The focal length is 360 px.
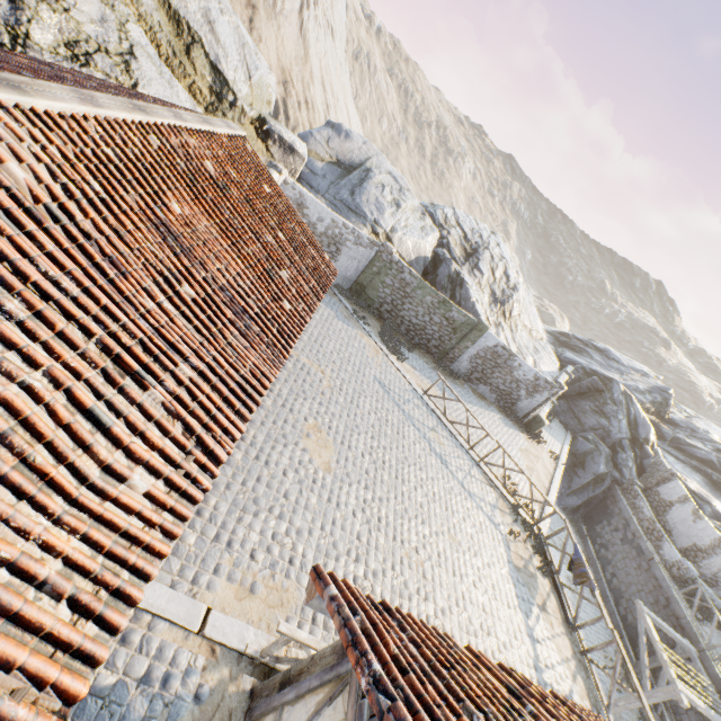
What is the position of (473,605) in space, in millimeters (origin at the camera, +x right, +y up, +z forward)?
(2856, -6181, 9094)

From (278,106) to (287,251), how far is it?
29016 mm

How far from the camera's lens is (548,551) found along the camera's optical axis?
12836mm

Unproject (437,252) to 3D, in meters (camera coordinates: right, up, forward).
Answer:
(4.83, 6.74, 22.58)

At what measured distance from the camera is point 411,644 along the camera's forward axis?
339 cm

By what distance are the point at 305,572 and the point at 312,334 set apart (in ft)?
27.7

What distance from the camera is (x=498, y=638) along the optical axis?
885cm

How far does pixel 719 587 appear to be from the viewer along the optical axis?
60.3ft

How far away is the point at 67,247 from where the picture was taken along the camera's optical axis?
3576mm

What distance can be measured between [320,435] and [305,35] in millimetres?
41117

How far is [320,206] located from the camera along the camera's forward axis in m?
16.1

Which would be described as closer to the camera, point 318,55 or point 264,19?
point 264,19

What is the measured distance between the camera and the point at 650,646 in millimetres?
16953

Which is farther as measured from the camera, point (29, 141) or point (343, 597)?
point (29, 141)

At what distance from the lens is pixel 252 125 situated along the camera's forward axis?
1484cm

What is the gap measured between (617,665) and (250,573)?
10.2m

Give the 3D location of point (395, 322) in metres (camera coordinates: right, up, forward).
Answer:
(1.89, 2.01, 19.20)

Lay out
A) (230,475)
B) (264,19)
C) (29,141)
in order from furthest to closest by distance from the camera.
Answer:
(264,19) > (230,475) > (29,141)

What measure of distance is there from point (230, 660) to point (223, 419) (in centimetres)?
395

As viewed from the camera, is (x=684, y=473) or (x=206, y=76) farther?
(x=684, y=473)

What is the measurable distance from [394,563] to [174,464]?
674cm

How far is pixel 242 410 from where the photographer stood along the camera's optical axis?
4598 mm

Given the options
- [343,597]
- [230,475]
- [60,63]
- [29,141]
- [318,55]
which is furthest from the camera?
[318,55]
